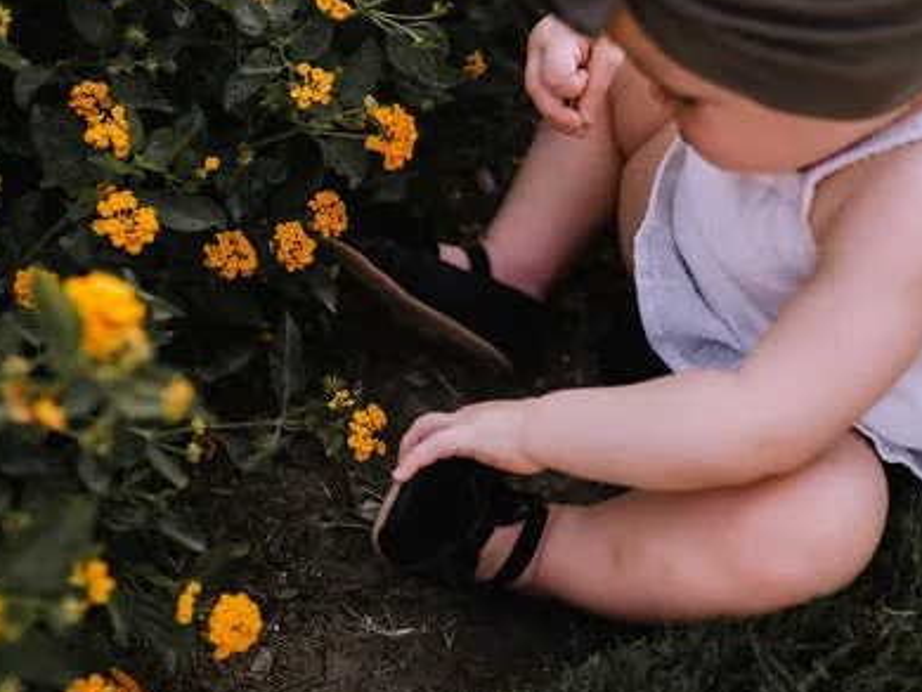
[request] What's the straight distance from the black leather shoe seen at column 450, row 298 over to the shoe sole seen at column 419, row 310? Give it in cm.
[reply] 2.2 centimeters.
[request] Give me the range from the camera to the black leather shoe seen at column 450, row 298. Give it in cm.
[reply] 118.4 centimeters.
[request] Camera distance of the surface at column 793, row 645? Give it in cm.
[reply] 105.0 centimeters.
